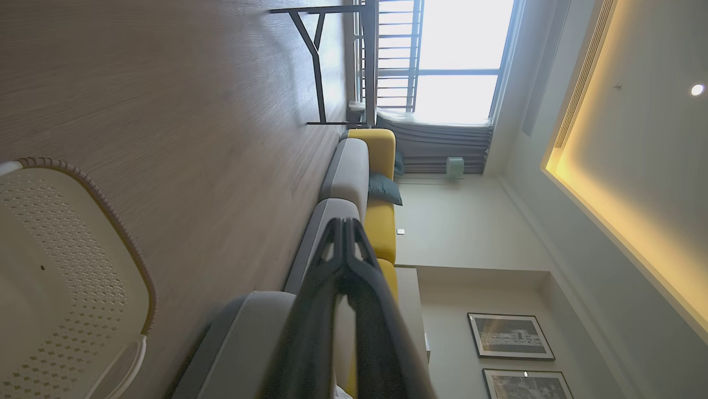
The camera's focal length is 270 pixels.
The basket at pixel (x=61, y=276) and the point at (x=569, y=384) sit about 2.68 m from each other.
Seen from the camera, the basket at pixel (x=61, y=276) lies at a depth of 0.38 m.
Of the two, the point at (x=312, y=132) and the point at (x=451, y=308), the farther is the point at (x=451, y=308).
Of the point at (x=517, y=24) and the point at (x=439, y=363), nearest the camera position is the point at (x=439, y=363).
